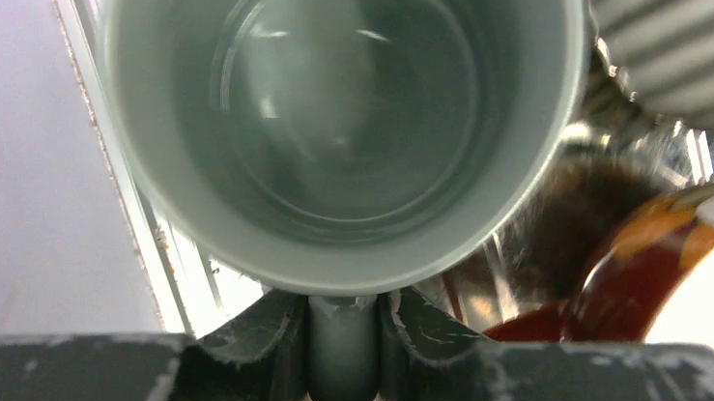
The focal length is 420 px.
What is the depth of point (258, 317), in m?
0.085
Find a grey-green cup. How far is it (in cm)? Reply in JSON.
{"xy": [341, 103], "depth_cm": 13.7}
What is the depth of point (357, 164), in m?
0.137
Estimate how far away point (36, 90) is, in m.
0.200
